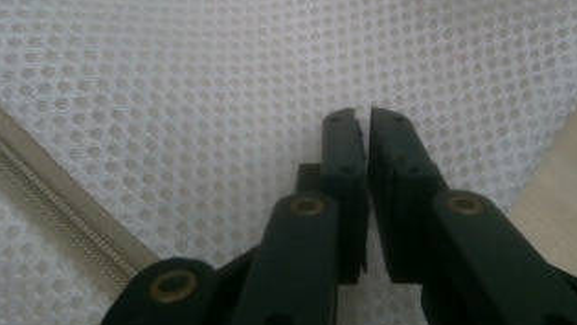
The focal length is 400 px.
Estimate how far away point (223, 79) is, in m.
0.104
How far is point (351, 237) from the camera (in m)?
0.075
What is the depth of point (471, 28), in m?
0.105
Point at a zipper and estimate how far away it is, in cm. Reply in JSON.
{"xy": [111, 248], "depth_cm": 9.1}
